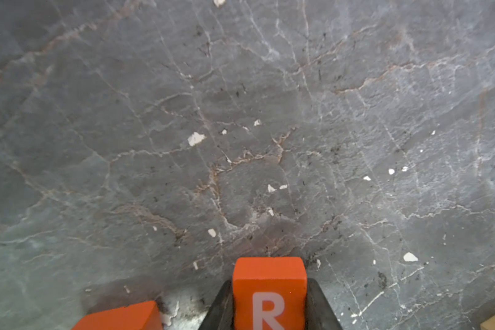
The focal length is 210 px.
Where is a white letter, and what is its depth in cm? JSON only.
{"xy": [259, 297], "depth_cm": 8.2}
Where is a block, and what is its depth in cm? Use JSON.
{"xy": [268, 280], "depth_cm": 8.1}
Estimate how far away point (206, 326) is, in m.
0.067
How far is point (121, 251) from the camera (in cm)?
8.6
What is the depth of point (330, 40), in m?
0.089
